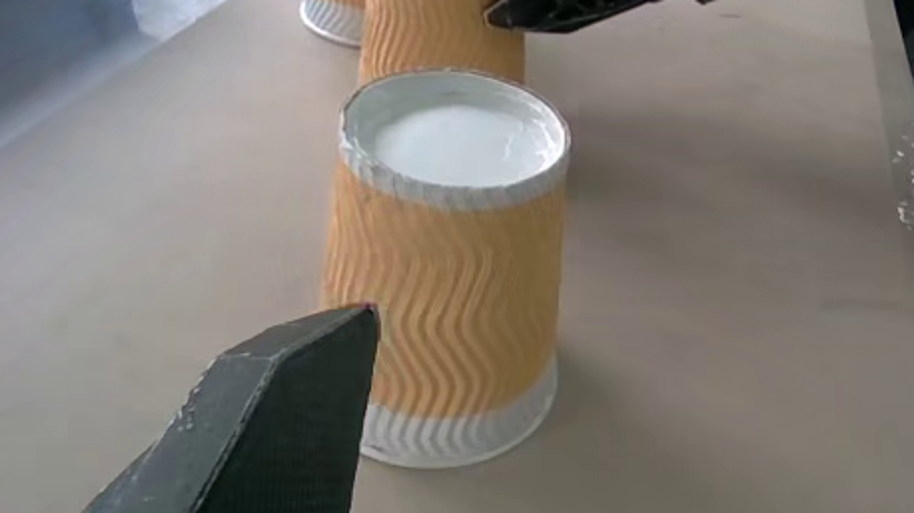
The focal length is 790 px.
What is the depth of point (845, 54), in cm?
46.6
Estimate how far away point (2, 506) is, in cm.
17.8
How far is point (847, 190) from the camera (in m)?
0.356
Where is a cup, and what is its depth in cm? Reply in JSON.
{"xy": [448, 212], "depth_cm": 17.5}
